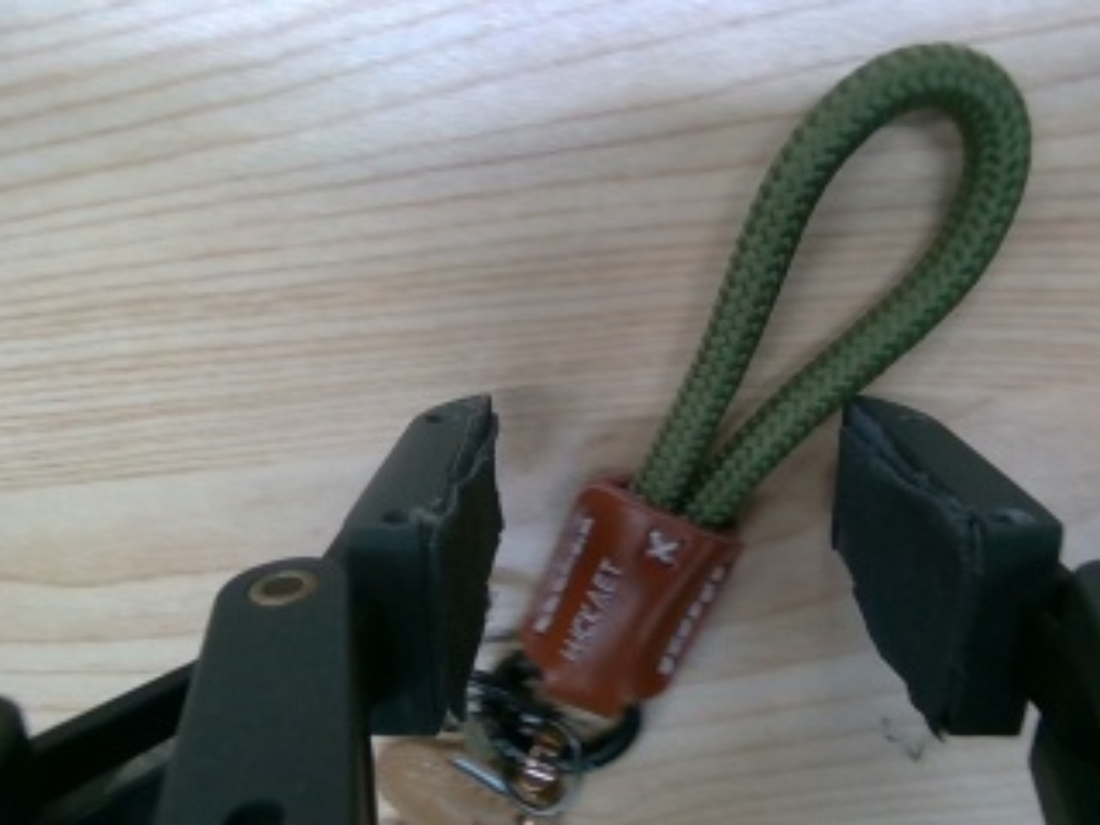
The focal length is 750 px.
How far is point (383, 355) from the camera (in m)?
0.110
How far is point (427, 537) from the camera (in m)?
0.067
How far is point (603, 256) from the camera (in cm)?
10.2
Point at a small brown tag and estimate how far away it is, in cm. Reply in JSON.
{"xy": [630, 586], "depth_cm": 10.5}
